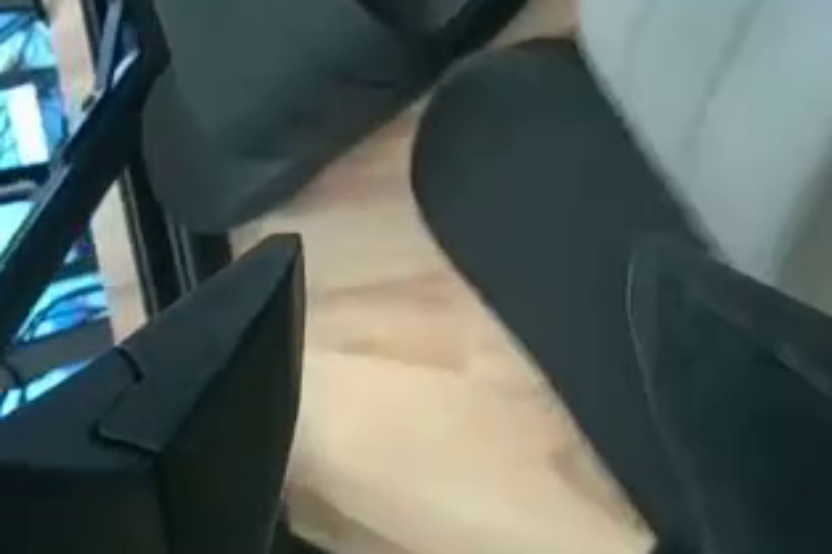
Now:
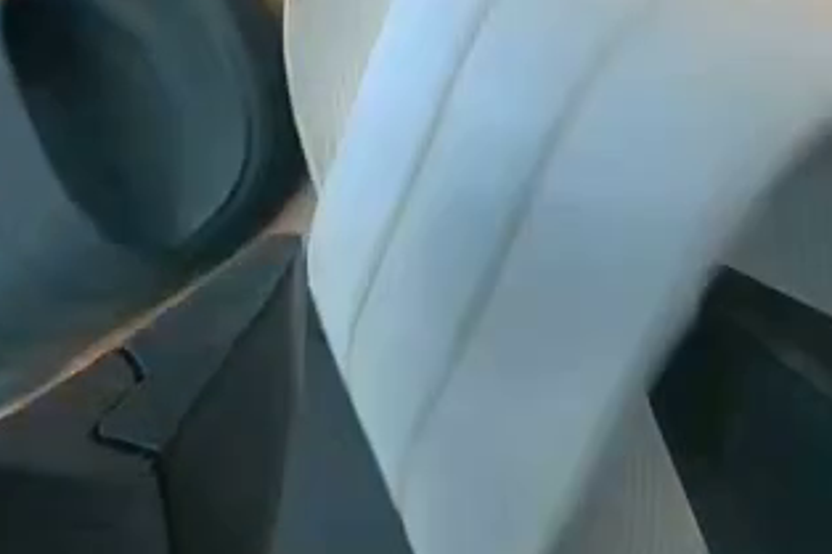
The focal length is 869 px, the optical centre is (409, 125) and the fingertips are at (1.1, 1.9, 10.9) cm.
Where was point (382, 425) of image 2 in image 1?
[663, 113]
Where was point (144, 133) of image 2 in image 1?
out of view
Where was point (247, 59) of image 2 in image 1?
out of view
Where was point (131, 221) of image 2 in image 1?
[393, 11]
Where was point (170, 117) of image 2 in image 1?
out of view
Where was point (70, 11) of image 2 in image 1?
out of view
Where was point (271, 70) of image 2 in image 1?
out of view
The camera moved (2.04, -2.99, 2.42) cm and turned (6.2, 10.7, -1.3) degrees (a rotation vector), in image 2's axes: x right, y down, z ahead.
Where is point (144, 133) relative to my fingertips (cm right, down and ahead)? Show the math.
Match in image 1: out of view, so can't triangulate
Depth: about 22.4 cm
Right of the camera = (x - centre x) * depth / focal length = (144 - 409) * 22.4 / 869 = -6.8 cm
Down from the camera = (y - centre y) * depth / focal length = (133 - 125) * 22.4 / 869 = 0.2 cm
From the fingertips = (right, down, depth) - fingertips = (-6.8, 0.2, 22.4) - (1.1, 1.9, 10.9) = (-7.9, -1.7, 11.5) cm
Between the fingers? no
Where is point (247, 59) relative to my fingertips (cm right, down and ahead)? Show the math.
Match in image 1: out of view, so can't triangulate
Depth: about 20.4 cm
Right of the camera = (x - centre x) * depth / focal length = (247 - 409) * 20.4 / 869 = -3.8 cm
Down from the camera = (y - centre y) * depth / focal length = (59 - 125) * 20.4 / 869 = -1.5 cm
From the fingertips = (right, down, depth) - fingertips = (-3.8, -1.5, 20.4) - (1.1, 1.9, 10.9) = (-4.9, -3.4, 9.5) cm
Between the fingers? no
